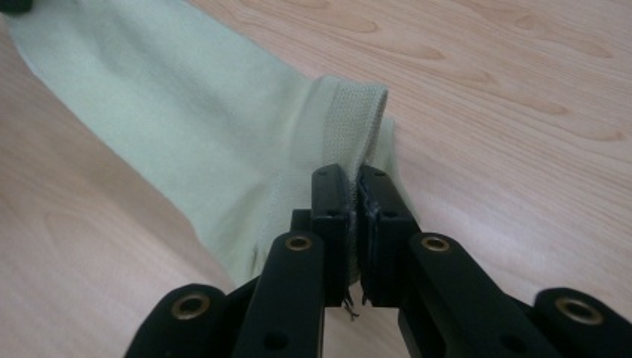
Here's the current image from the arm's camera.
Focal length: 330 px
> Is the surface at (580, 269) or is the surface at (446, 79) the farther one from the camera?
The surface at (446, 79).
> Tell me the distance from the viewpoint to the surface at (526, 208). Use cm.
Roughly 18.5 centimeters.
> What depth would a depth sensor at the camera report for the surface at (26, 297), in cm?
Roughly 17.3 centimeters.
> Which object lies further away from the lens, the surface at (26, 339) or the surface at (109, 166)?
The surface at (109, 166).
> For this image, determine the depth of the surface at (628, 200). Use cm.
Roughly 18.5 centimeters.
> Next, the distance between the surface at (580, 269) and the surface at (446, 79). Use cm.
Roughly 13.5 centimeters.
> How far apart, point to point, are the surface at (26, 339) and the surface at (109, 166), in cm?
Roughly 9.8 centimeters.
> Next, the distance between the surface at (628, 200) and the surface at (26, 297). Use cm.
Roughly 33.9 centimeters.
